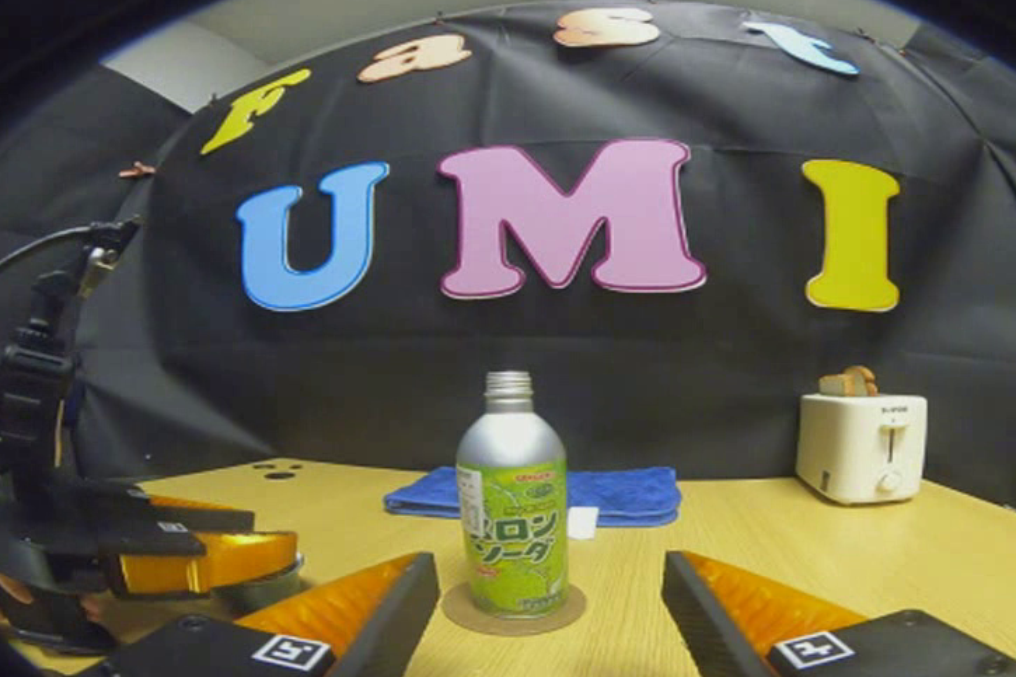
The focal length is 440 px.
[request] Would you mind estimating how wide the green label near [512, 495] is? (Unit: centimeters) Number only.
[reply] 6.0
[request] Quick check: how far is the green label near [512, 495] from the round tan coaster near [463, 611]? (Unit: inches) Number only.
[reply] 4.8
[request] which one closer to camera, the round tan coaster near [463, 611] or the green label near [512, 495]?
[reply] green label
